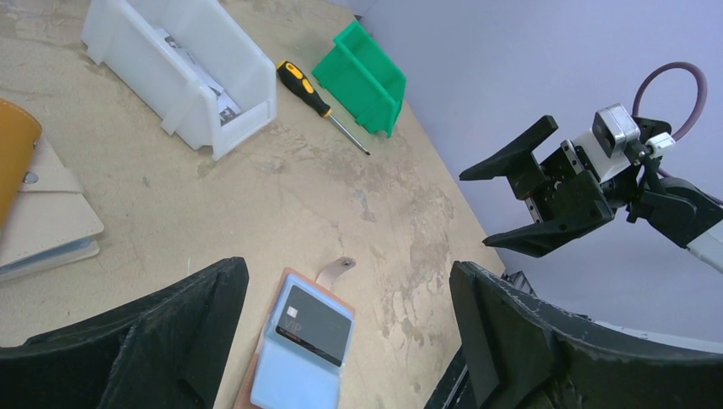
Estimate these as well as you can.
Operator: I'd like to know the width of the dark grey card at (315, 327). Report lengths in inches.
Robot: 2.0 in
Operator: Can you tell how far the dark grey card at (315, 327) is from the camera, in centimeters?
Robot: 38.1 cm
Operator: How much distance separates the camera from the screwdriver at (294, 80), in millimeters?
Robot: 540 mm
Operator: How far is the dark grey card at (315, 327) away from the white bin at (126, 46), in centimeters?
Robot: 32.4 cm
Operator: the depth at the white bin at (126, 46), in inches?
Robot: 13.2 in
